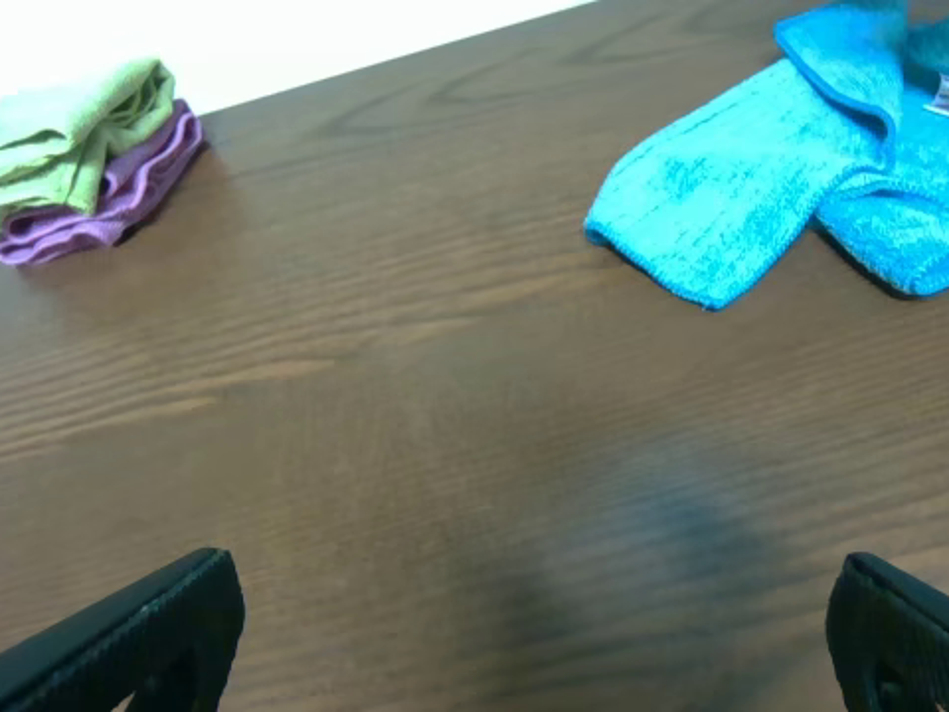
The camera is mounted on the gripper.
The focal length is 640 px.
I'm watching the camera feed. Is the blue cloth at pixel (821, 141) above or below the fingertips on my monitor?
Above
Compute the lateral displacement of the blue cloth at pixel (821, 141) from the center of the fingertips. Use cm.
right: 14.9
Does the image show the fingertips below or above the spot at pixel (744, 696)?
Above
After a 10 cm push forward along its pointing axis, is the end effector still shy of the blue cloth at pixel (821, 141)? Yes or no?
Yes
